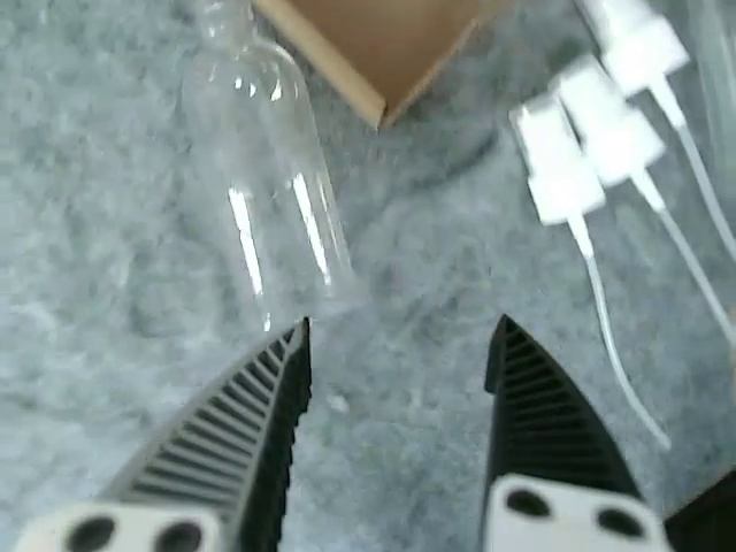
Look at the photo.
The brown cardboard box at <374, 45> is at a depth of 0.190 metres.
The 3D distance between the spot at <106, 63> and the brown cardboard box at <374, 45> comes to 0.102 metres.
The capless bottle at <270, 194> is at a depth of 0.203 metres.
